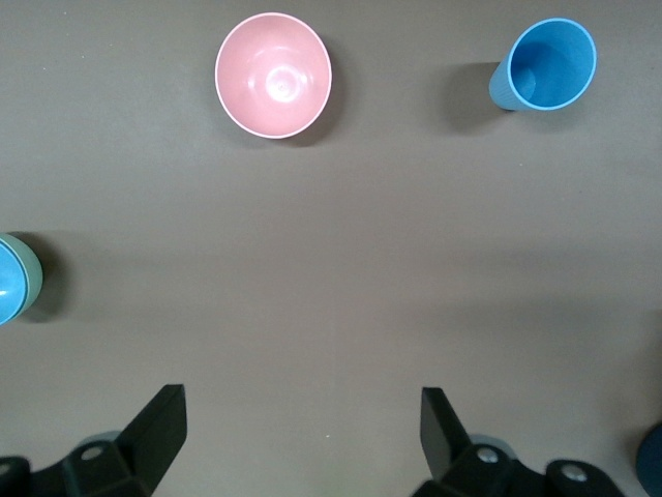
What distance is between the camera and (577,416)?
57.2 cm

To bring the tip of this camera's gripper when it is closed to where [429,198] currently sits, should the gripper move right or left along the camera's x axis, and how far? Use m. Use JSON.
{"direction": "right", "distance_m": 0.136}

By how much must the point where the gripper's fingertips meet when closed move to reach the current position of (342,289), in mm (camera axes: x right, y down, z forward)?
(24, -5, 394)

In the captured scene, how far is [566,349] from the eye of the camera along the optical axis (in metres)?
0.552

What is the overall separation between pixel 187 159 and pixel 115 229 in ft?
0.490

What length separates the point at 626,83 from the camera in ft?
1.565

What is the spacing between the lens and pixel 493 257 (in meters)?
0.533

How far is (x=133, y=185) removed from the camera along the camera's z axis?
551 millimetres

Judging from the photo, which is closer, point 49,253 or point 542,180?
point 542,180

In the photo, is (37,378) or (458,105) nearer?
(458,105)

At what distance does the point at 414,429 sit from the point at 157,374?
1.306 ft

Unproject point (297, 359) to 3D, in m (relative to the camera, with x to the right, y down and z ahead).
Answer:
(-0.053, 0.160, 0.586)

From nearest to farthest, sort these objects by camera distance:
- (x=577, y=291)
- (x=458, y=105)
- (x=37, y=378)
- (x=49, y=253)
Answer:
(x=458, y=105) → (x=577, y=291) → (x=49, y=253) → (x=37, y=378)

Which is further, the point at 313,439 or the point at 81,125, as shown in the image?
the point at 313,439

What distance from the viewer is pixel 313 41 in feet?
1.477

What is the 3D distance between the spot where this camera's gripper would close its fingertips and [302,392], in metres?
0.462

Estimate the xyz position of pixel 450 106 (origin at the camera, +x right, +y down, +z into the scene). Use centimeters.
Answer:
(14.6, -18.0, 49.8)

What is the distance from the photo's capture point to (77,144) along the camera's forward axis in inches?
21.46

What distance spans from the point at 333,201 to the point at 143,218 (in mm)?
269

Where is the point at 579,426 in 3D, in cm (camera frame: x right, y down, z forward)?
(35.7, 25.5, 57.5)

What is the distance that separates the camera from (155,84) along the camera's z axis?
52.0cm

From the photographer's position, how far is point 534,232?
52.2 cm

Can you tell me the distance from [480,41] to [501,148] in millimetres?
130

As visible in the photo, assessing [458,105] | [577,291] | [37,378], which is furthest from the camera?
[37,378]

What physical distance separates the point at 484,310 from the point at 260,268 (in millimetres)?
316

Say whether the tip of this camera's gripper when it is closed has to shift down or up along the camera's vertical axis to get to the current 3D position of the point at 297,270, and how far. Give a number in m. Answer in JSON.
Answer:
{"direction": "up", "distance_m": 0.031}

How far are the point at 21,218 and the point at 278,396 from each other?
456mm
